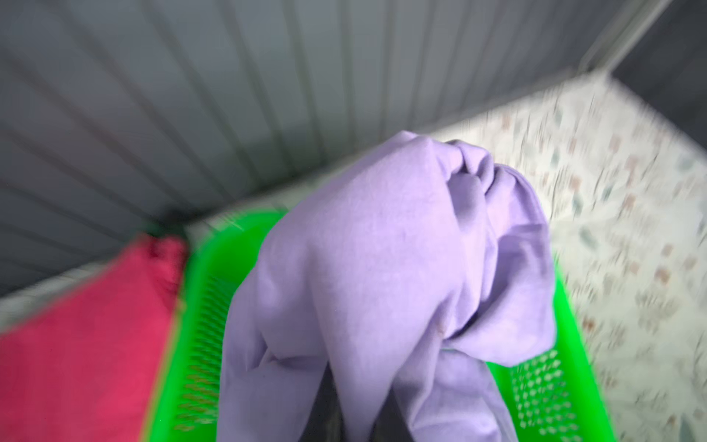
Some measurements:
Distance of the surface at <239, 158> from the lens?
14.0 inches.
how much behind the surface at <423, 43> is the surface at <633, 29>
4.6 inches.
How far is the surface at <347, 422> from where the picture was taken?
2.7 inches.
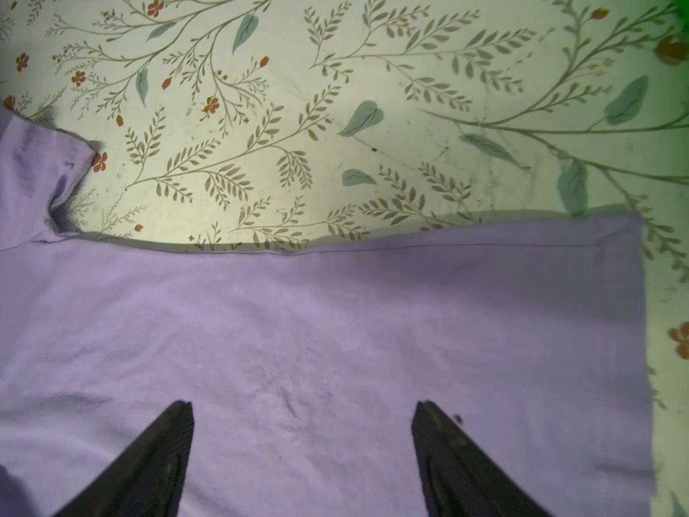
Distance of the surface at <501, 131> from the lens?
7.6 inches.
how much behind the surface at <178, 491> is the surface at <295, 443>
4.1 inches.
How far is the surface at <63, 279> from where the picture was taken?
8.1 inches.
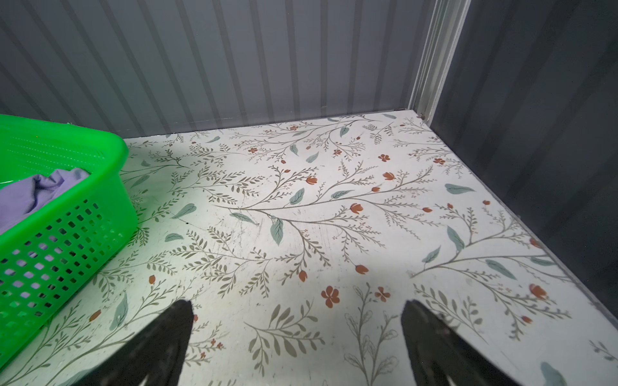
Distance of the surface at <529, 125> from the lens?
10.2 inches.
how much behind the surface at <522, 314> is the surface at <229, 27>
7.4 inches.
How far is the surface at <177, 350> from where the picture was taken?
3.3 inches.
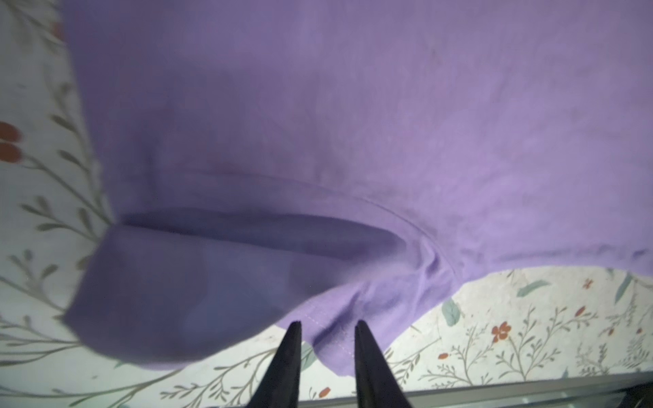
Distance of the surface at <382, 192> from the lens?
4.5 inches.
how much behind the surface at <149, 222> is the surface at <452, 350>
2.7 inches.
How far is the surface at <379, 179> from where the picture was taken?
4.4 inches.
